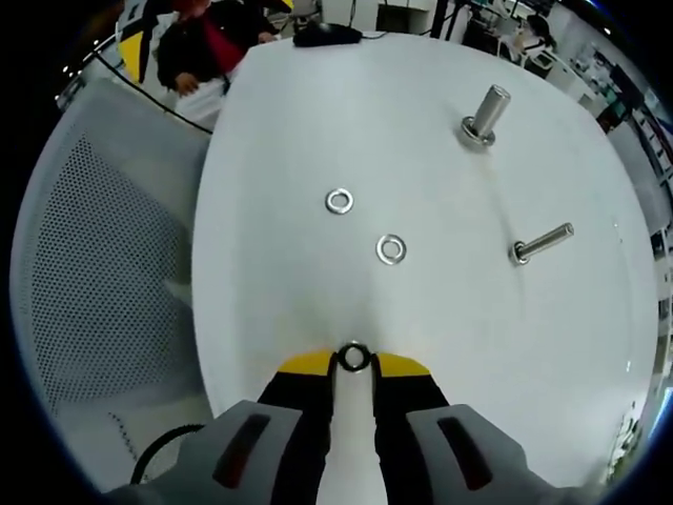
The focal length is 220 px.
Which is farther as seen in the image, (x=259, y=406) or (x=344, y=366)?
(x=344, y=366)

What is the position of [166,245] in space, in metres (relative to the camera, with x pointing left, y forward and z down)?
(0.143, 0.138, -0.010)

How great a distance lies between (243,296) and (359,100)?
0.663 ft

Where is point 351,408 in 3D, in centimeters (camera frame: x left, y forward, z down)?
(-0.5, 11.3, 9.2)

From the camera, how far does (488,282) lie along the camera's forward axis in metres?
0.132

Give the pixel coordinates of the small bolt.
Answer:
[542,244]

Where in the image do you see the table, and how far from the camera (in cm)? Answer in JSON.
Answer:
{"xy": [283, 115], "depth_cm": 17.7}

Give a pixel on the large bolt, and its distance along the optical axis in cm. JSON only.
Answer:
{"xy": [487, 113], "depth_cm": 12.5}

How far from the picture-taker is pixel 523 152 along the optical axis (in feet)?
0.552

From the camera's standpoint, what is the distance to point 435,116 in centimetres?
17.6

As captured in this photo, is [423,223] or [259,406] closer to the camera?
[259,406]

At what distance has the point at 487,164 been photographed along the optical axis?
0.524ft

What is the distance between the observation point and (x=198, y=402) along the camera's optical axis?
4.52 inches

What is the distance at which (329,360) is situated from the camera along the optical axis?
0.310 ft

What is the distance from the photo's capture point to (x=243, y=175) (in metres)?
0.158

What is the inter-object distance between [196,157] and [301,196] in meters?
0.130

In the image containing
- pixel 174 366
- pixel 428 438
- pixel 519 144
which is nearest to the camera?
pixel 428 438

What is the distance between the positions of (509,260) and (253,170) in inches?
8.31

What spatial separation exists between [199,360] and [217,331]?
3.2 cm

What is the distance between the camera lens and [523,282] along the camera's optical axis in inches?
5.17
